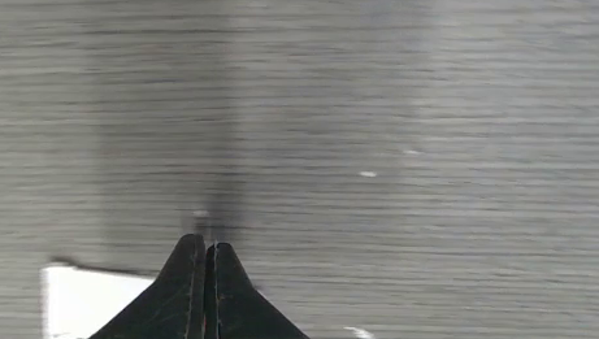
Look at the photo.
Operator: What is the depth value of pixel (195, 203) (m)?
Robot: 0.148 metres
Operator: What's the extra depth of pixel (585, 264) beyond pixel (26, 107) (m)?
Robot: 0.029 metres
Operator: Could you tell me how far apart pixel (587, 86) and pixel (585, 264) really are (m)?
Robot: 0.050 metres
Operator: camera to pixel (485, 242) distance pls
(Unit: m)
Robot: 0.159 metres
